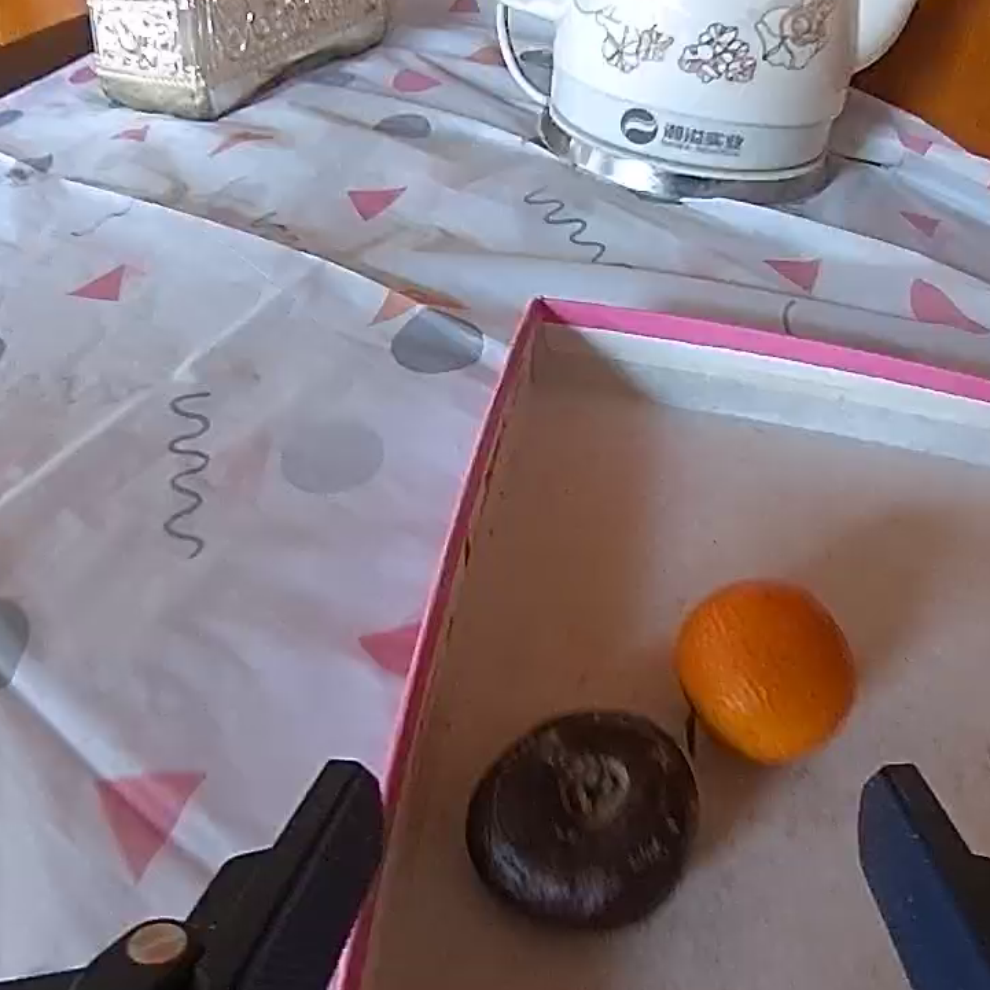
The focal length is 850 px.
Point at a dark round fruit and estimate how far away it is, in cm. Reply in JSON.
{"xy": [582, 816], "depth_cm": 14.5}
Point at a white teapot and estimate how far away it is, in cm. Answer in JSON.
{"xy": [711, 10], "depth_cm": 30.2}
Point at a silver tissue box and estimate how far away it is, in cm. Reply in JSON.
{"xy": [201, 17], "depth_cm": 34.3}
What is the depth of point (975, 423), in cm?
25.4
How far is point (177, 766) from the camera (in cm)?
16.1
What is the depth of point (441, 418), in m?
0.246
